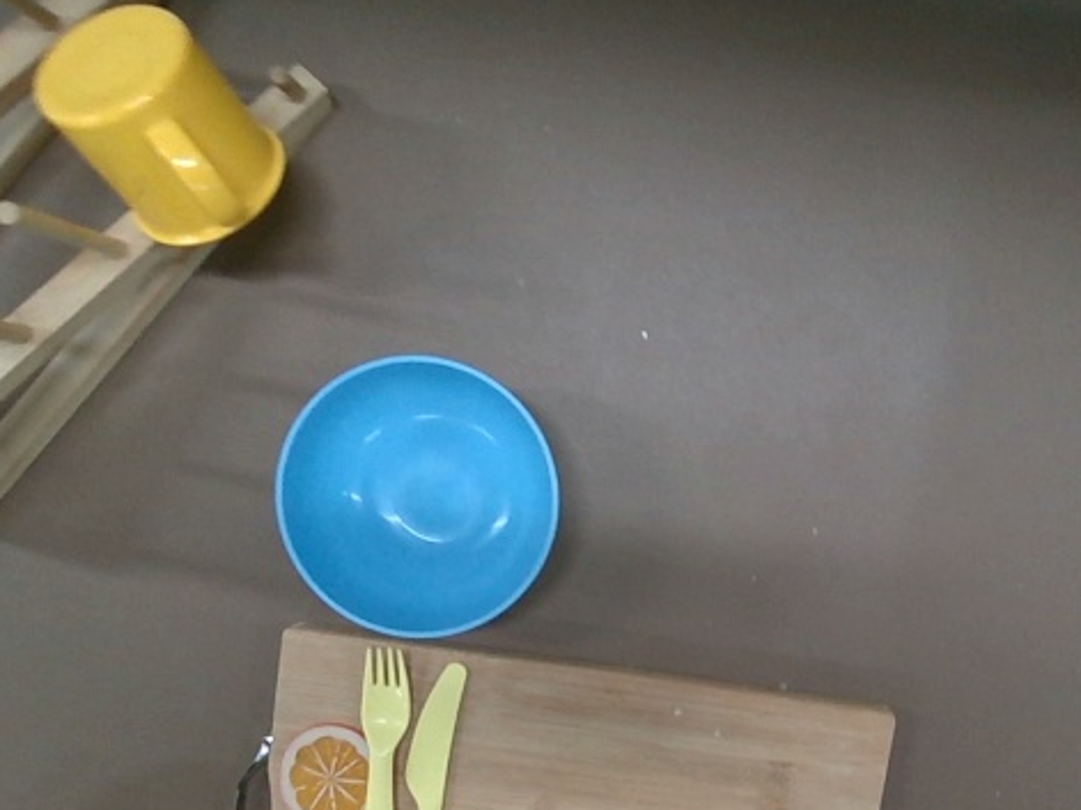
To set a sponge in the opposite half of the image from the orange @ x=324, y=767, should the robot put it in the left or right half?
Right.
If held right in front of the wrist camera, which would block more of the view, the orange @ x=324, y=767 or the blue bowl @ x=416, y=476?
The blue bowl.
